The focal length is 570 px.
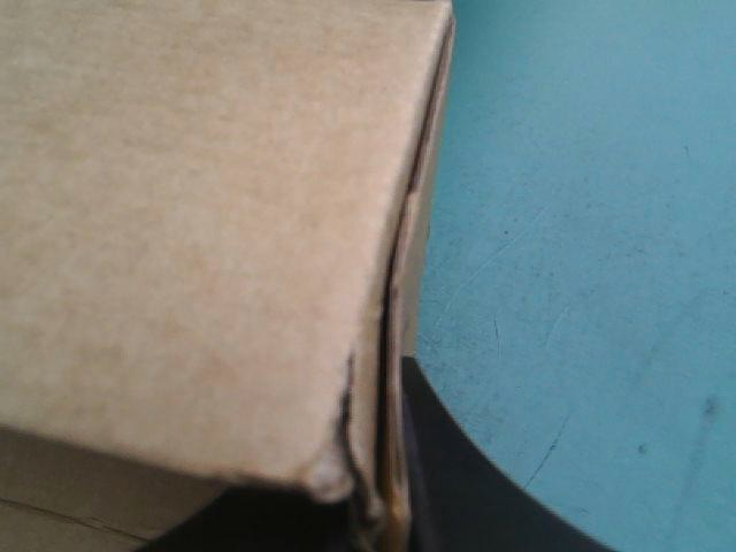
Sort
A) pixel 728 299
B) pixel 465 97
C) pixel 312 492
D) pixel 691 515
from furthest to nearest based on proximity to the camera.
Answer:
pixel 465 97 → pixel 728 299 → pixel 691 515 → pixel 312 492

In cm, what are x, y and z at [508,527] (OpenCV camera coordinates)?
(1.6, 3.1, 6.4)

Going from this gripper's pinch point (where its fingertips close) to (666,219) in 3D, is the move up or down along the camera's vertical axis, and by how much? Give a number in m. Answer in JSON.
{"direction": "up", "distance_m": 0.048}

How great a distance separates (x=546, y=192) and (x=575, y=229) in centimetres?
2.6

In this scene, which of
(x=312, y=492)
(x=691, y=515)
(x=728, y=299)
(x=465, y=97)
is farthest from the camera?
(x=465, y=97)

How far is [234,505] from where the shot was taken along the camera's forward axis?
6.8cm

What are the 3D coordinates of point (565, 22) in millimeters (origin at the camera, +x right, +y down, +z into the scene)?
(131, -150, 378)

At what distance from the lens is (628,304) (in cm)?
27.9

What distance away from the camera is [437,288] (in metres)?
0.285

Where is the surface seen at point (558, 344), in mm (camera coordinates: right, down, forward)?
(90, 45, 269)

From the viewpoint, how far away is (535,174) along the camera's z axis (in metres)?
0.318

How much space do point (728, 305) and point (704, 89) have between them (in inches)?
5.72

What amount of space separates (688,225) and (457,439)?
26.6 centimetres

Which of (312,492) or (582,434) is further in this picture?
(582,434)

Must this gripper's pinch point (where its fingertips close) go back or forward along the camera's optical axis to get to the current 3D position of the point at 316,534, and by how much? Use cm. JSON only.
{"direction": "back", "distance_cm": 6.1}

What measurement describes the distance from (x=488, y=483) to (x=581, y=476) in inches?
7.59

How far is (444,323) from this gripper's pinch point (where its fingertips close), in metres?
0.158

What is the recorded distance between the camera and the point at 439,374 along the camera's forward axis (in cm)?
26.4

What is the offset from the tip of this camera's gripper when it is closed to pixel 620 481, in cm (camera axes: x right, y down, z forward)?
(10.4, 6.5, 11.7)

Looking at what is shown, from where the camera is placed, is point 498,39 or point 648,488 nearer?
point 648,488

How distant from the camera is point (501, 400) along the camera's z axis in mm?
257

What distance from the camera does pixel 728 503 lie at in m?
0.234

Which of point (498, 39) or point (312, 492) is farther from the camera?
point (498, 39)

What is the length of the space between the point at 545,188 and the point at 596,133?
51 millimetres

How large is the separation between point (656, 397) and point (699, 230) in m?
0.097

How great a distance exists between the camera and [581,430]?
0.250m

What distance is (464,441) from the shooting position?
0.286ft
